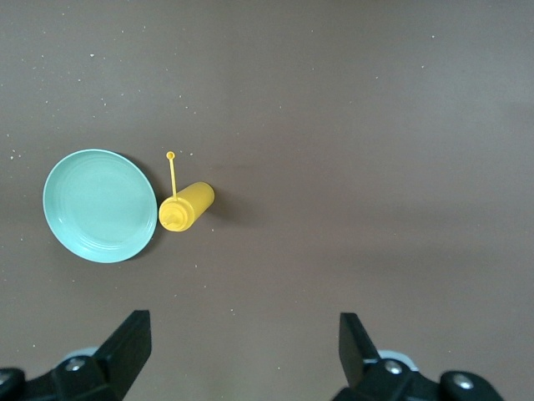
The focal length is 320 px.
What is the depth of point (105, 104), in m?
0.536
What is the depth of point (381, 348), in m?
0.608
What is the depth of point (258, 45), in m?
0.510
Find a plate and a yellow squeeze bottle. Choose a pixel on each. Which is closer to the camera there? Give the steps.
Plate: pixel (98, 198), depth ≈ 56.3 cm
Yellow squeeze bottle: pixel (180, 209), depth ≈ 41.5 cm
Comparison: 41.5 < 56.3
Answer: yellow squeeze bottle
